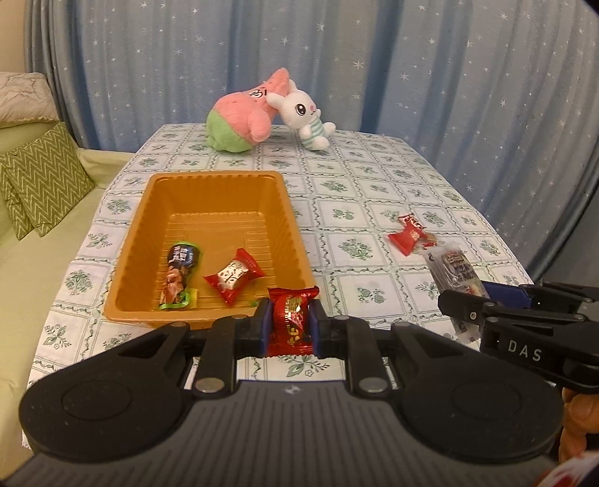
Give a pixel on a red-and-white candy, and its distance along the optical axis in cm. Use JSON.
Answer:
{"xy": [234, 275], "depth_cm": 31.8}

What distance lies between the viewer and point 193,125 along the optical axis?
0.767 metres

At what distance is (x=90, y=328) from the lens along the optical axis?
26.0cm

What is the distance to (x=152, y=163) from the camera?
0.559 meters

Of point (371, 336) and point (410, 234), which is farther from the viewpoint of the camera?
point (410, 234)

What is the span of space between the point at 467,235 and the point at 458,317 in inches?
15.88

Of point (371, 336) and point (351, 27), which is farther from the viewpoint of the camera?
point (351, 27)

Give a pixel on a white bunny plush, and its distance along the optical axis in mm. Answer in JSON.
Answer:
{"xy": [303, 112], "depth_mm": 608}

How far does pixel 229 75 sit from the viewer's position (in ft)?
2.914

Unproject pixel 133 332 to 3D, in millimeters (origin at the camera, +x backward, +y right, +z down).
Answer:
(-271, -182, 110)

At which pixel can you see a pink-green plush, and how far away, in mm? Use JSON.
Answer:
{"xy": [243, 116], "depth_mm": 558}

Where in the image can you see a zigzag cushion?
[37,184]

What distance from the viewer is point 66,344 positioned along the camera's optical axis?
0.235 m

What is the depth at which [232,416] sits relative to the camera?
50 mm

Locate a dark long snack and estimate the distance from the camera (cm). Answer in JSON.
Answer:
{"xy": [180, 275], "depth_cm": 30.9}

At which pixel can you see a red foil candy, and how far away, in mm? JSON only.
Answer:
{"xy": [292, 318], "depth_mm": 131}

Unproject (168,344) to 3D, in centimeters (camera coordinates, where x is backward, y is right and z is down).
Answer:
(-7.9, -4.0, 3.4)

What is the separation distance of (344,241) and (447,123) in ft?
2.507

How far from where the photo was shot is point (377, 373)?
6.4 cm

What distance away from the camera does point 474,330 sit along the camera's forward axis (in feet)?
0.522

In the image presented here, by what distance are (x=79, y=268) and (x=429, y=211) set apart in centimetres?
63.9

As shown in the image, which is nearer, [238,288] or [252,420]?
[252,420]

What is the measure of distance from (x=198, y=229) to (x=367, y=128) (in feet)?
2.448
